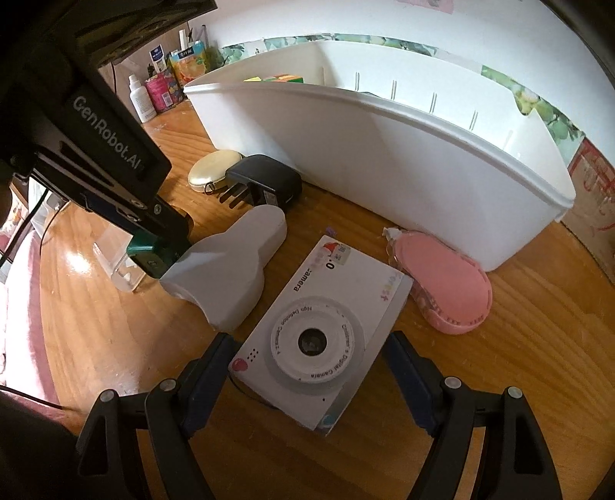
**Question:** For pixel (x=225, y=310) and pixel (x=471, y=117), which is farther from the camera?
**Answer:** pixel (x=471, y=117)

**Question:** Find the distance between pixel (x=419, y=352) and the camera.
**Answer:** 12 centimetres

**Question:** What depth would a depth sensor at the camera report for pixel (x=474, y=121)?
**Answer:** 21 centimetres

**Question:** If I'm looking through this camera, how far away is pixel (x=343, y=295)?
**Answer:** 11 centimetres

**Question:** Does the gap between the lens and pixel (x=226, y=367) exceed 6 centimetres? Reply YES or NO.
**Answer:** YES

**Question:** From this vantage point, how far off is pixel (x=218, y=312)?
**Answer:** 11 centimetres

